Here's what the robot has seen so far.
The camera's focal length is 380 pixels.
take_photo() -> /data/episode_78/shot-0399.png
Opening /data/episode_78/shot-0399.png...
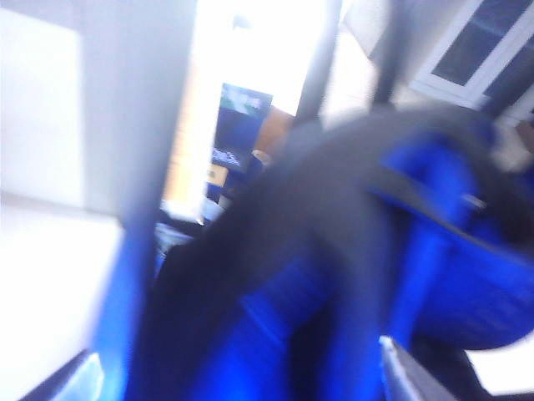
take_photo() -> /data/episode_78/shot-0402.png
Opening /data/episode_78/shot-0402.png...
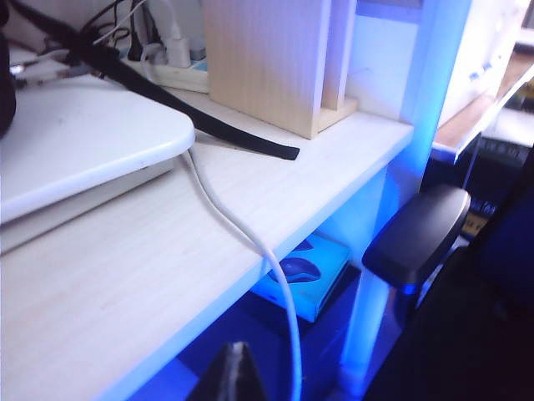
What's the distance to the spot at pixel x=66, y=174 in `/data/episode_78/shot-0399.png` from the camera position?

23.0 centimetres.

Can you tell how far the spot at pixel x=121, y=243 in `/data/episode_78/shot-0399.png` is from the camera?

25.6 centimetres.

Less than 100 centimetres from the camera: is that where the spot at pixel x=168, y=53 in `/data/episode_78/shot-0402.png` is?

Yes.

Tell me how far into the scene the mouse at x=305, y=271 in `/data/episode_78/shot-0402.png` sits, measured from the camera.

65.7 centimetres.

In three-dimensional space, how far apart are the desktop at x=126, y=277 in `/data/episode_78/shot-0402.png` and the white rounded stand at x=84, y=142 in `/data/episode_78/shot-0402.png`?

14.1 centimetres.

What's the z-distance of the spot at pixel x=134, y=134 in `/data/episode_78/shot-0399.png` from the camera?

21.2 centimetres.

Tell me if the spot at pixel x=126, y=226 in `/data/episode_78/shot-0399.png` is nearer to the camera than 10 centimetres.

No.

